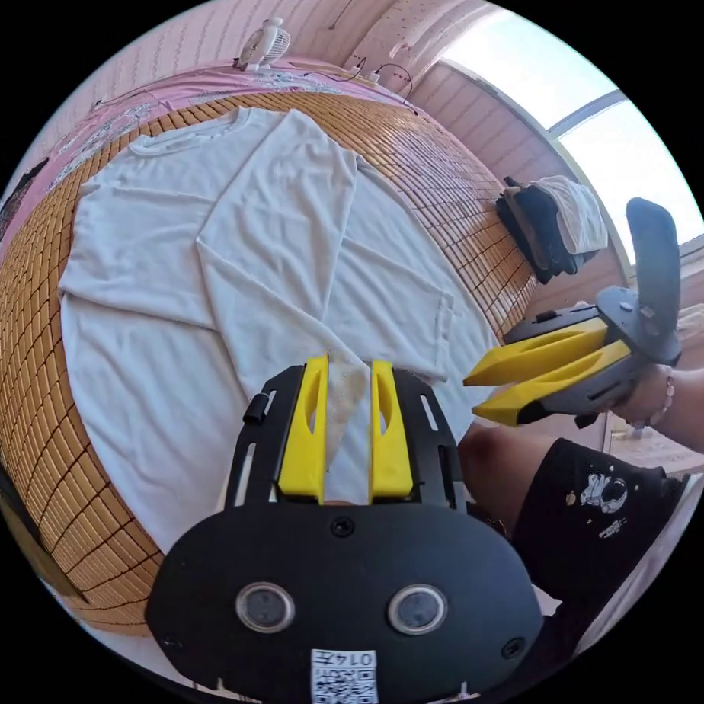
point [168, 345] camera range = 14.1 cm
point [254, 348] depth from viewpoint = 16.8 cm
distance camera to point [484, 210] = 40.7 cm
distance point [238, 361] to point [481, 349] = 29.9 cm
